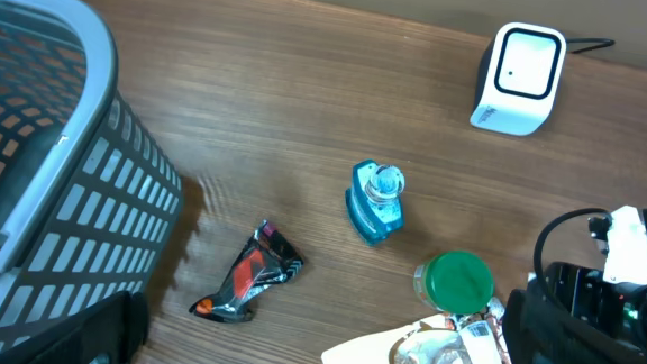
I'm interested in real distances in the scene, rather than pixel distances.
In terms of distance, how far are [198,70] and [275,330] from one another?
0.392 meters

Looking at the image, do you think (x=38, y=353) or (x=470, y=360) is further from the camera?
(x=470, y=360)

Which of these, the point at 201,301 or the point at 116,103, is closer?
the point at 116,103

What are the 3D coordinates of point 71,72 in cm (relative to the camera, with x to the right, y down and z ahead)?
(-22.2, -9.7, 31.7)

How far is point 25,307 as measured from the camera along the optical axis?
240mm

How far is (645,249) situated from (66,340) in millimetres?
414

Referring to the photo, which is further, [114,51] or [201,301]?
[201,301]

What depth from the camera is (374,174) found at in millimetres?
318

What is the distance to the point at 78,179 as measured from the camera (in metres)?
0.249

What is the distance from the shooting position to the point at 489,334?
16.81 inches

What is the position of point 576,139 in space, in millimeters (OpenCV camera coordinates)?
(362, -60, 517)

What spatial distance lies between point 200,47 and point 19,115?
254 mm

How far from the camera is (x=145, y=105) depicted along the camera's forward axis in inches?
21.11

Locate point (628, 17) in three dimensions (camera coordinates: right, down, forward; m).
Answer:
(0.417, -0.225, 0.494)

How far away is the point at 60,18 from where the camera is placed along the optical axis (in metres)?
0.242

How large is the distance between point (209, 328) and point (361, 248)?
0.700 ft

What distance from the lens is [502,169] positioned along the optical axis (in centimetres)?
50.5

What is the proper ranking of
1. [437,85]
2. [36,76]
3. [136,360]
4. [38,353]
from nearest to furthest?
[38,353] < [36,76] < [136,360] < [437,85]

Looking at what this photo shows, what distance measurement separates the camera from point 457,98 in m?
0.537

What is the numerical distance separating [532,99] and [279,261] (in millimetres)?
383

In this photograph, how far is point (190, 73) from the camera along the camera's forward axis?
55.1 centimetres

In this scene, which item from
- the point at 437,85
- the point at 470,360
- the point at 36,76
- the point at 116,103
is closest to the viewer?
the point at 116,103

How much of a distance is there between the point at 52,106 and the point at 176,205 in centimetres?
18.9
